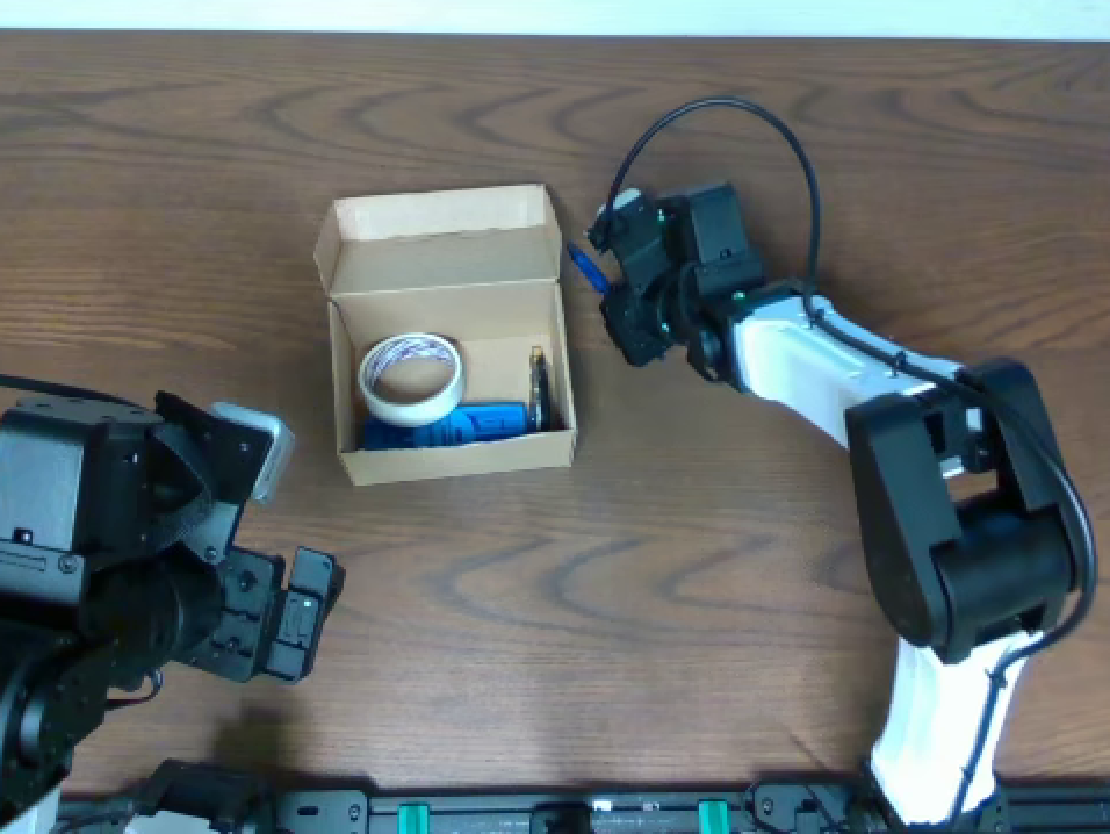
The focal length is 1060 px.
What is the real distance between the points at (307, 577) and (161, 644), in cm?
8.5
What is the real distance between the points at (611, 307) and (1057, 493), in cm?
41.9
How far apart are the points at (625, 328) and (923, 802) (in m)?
0.416
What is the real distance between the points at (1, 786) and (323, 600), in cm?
20.0
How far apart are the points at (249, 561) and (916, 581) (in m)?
0.324
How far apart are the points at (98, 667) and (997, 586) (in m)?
0.405
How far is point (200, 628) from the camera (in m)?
0.507
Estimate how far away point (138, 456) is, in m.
0.431
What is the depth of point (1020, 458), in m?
0.519
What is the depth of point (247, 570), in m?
0.519
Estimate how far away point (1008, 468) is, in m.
0.553
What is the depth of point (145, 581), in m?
0.471
